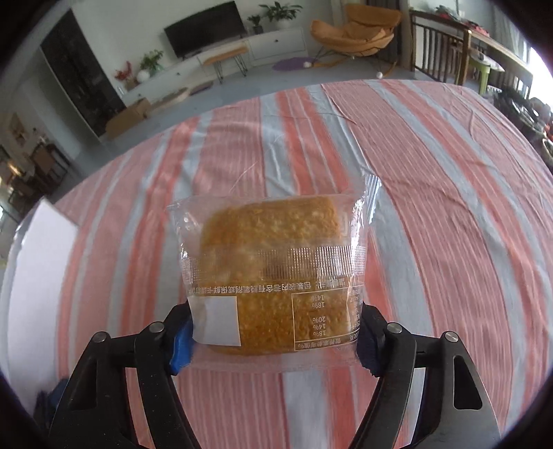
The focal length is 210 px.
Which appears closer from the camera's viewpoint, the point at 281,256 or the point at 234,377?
the point at 281,256

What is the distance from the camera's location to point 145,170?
289 millimetres

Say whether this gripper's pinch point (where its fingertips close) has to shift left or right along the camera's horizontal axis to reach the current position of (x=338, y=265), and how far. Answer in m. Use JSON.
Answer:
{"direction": "right", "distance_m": 0.026}

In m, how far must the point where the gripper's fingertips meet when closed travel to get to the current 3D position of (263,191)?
0.104

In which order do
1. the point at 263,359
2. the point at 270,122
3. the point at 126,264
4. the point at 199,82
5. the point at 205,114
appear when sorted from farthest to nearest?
the point at 199,82 > the point at 205,114 > the point at 270,122 > the point at 126,264 > the point at 263,359

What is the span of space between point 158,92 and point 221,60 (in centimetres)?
88.7

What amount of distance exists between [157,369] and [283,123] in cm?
28.3

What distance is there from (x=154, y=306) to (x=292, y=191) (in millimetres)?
168

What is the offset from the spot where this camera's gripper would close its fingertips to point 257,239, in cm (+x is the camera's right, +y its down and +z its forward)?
(-0.8, -3.2, -3.8)

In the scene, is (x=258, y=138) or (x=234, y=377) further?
(x=258, y=138)

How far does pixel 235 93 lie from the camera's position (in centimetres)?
159.0

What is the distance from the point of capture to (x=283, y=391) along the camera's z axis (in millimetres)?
113

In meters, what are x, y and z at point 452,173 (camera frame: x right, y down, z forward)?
(0.191, -0.060, 0.163)

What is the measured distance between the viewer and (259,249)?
0.295ft

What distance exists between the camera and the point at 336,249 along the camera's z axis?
0.088 meters

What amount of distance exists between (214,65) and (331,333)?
2651mm

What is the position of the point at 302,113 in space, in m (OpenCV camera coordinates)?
(0.039, -0.161, 0.265)

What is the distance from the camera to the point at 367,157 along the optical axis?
197mm

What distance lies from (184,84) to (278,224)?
9.019 feet

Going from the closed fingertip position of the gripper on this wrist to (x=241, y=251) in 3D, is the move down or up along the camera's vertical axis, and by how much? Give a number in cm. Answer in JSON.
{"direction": "up", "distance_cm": 2.7}

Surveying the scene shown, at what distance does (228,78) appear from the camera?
189.9cm

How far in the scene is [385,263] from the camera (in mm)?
142

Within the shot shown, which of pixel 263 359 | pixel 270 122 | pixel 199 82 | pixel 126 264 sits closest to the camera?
pixel 263 359

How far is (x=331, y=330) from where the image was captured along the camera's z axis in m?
0.079

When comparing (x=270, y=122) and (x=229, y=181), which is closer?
(x=229, y=181)

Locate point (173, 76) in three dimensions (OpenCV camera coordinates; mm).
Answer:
(-1185, -1808, 1837)

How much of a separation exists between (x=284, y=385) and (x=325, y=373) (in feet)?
0.094
